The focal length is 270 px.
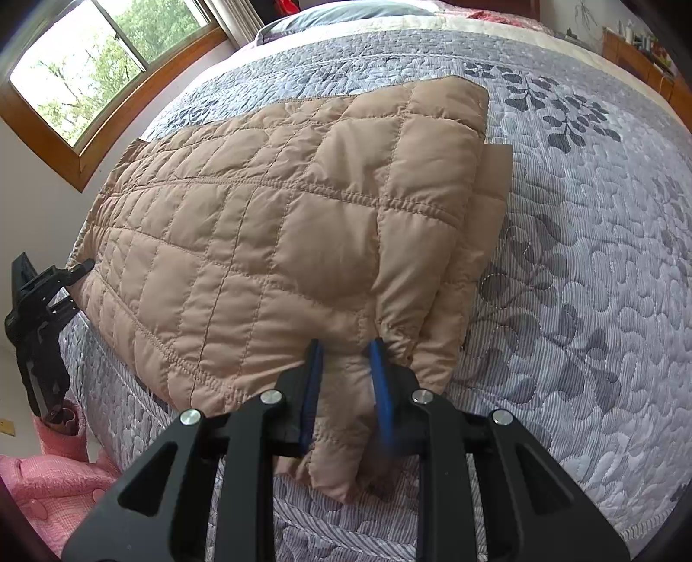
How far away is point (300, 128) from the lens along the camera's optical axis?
157 mm

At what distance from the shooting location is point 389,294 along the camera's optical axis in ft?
0.360

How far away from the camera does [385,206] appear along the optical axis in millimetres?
116

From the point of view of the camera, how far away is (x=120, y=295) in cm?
16.6

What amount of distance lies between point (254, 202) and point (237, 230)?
1.9 centimetres

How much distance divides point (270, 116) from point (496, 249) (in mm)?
199

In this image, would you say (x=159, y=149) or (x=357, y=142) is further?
(x=159, y=149)

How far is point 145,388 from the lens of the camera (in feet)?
0.596

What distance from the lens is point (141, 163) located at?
26.2 cm

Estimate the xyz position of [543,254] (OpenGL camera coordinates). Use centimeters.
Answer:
(12.3, 1.8, -13.2)

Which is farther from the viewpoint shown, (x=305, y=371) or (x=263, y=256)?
(x=263, y=256)

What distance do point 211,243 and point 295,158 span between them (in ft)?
0.233

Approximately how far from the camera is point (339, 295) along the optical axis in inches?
4.57

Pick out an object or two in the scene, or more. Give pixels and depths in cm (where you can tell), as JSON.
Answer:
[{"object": "grey quilted bed", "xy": [606, 259]}, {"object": "pink blanket", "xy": [47, 475]}, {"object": "tan quilted jacket", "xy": [281, 225], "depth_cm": 12.8}]

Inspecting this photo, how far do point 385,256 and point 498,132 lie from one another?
6.99 inches

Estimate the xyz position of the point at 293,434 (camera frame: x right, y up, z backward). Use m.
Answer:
(-0.015, -0.043, -0.066)

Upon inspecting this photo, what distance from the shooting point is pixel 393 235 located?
112 mm

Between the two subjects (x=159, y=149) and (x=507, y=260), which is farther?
(x=159, y=149)
